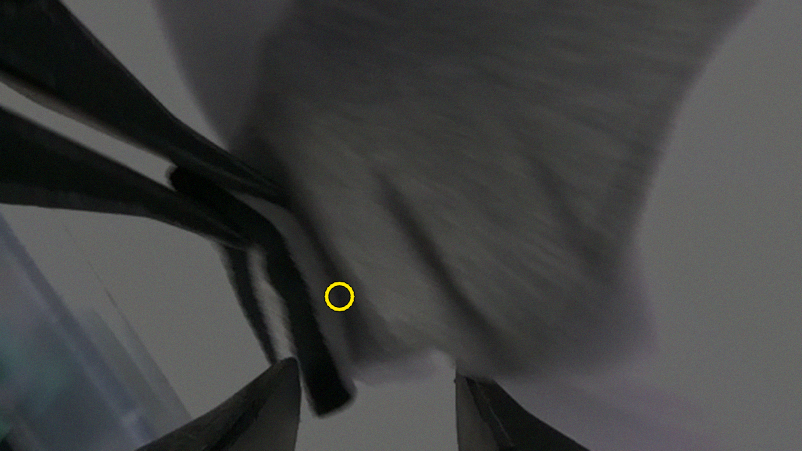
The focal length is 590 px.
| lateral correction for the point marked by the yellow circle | Left 1 centimetre |
